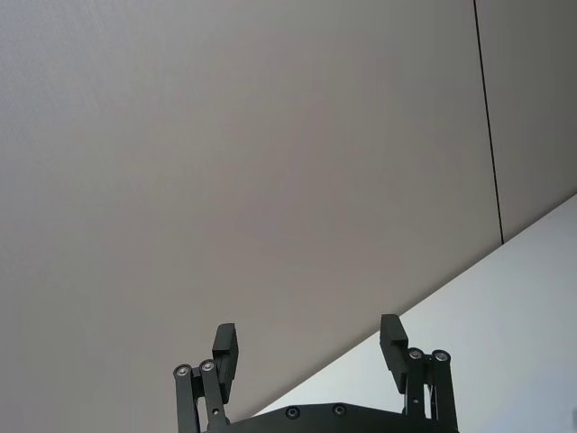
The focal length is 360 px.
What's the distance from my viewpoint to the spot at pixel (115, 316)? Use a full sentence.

In camera coordinates, the spot at pixel (115, 316) has a depth of 12.9 inches.

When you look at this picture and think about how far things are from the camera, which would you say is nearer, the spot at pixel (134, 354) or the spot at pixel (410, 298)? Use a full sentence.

Between the spot at pixel (134, 354) and the spot at pixel (410, 298), the one that comes first in depth is the spot at pixel (134, 354).

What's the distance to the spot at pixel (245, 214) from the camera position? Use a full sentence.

The range from the camera to the spot at pixel (245, 214) is 14.7 inches.

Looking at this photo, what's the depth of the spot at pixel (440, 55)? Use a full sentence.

From the lens, the spot at pixel (440, 55) is about 18.3 inches away.

